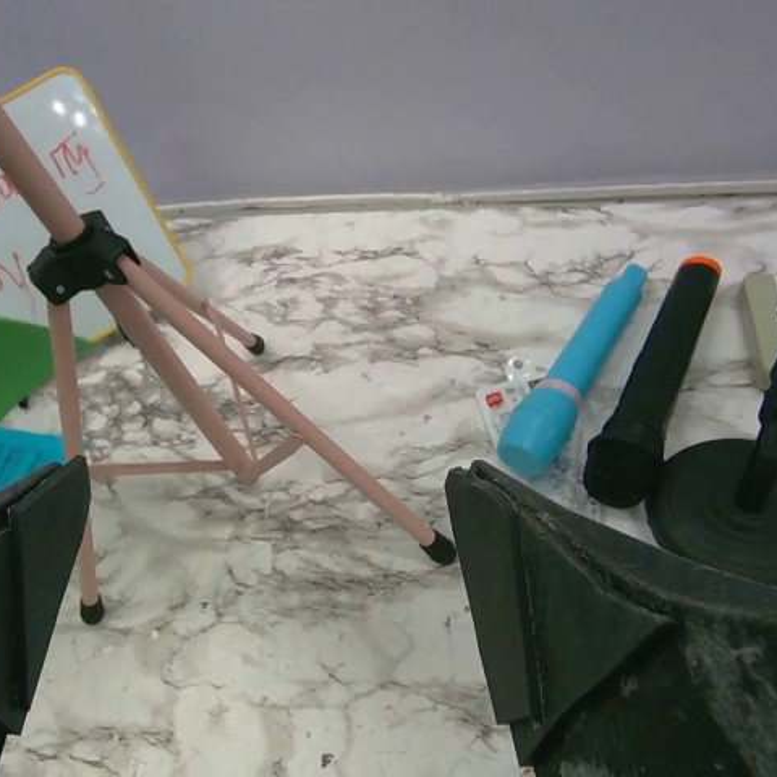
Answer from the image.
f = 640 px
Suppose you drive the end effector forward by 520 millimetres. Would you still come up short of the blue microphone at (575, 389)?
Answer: No
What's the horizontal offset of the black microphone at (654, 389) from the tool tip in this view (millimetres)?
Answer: 269 millimetres right
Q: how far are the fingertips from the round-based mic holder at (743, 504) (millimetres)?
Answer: 389 millimetres
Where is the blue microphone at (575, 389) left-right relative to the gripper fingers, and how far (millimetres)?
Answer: 220 millimetres right
